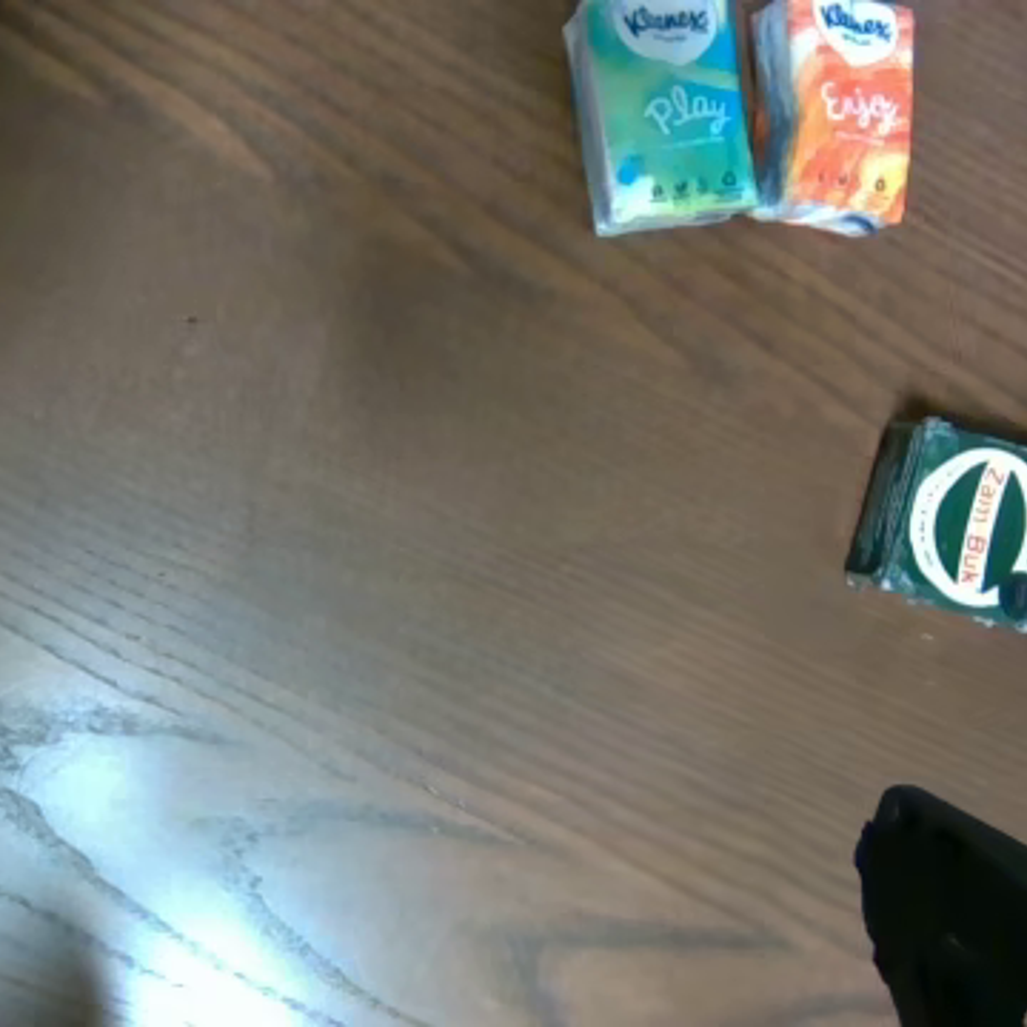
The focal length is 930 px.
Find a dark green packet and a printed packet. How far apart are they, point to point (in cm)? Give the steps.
Dark green packet: pixel (954, 546), depth ≈ 32.4 cm
Printed packet: pixel (834, 44), depth ≈ 30.2 cm
Gap across the image ≈ 17.4 cm
Depth gap = 32.4 - 30.2 = 2.2 cm
Straight-line distance = √(gap across the image² + depth gap²) = √(17.4² + 2.2²) = 17.5 cm
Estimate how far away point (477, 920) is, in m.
0.333
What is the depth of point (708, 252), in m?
0.335
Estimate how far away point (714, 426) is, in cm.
33.7
